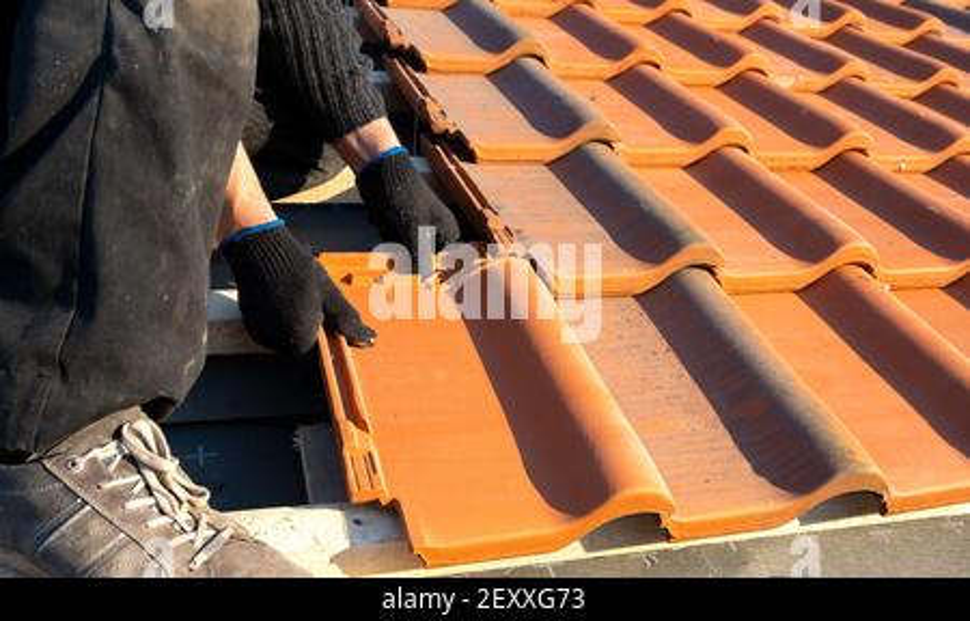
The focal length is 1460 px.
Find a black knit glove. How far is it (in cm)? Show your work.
Pixel: (289, 294)
Edges: (229, 242), (367, 346)
Span in pixels = √((367 - 229)² + (346 - 242)²) = 173 px
Real span ≈ 17.0 cm
Depth = focal length · real span / span in pixels = 1460 · 17.0 / 173 = 143.5 cm
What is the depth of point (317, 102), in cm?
163.8
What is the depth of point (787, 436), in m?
1.388
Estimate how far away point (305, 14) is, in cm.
159.5
